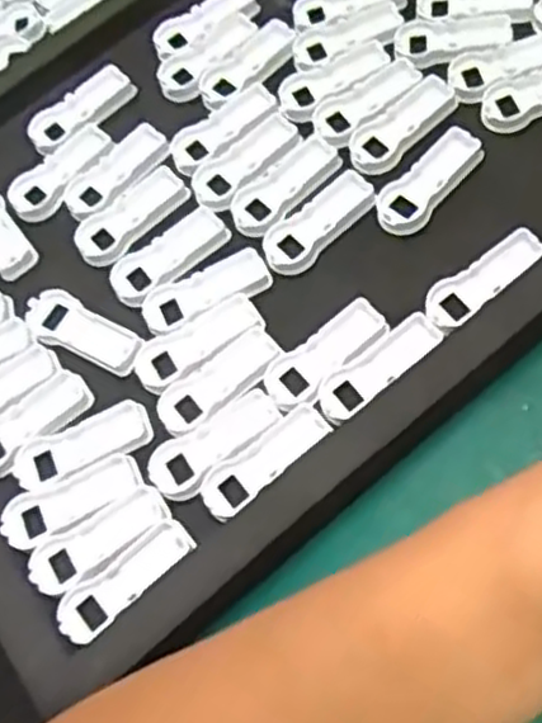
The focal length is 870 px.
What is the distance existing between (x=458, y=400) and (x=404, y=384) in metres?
0.023

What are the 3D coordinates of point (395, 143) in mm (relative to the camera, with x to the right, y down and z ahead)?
(57, -99, 392)

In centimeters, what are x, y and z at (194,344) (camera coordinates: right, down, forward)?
(-3.1, -0.7, 37.5)

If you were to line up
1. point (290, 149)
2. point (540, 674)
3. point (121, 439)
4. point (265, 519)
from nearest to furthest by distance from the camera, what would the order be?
point (540, 674)
point (265, 519)
point (121, 439)
point (290, 149)

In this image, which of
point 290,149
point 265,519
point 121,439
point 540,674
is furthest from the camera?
point 290,149

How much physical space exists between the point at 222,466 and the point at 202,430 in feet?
0.065

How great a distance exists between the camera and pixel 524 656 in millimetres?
221

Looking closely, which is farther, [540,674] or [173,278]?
[173,278]

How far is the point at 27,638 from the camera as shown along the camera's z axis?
12.99 inches

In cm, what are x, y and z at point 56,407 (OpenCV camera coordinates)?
(-8.9, 1.9, 37.9)

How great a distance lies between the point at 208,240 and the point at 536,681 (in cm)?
24.0

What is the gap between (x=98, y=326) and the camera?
391 millimetres

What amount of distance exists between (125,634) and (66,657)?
0.074ft

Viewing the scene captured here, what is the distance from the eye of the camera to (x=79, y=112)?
1.449 ft

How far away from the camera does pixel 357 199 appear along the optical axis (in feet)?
1.256

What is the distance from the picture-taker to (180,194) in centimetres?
40.7

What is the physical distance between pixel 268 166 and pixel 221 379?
10.7 centimetres

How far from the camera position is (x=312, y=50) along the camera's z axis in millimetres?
424

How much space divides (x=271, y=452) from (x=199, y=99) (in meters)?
0.187

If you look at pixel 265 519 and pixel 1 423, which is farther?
pixel 1 423

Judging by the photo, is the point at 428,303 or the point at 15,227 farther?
the point at 15,227

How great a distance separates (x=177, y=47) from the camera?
44.6 centimetres

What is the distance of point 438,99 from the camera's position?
395mm
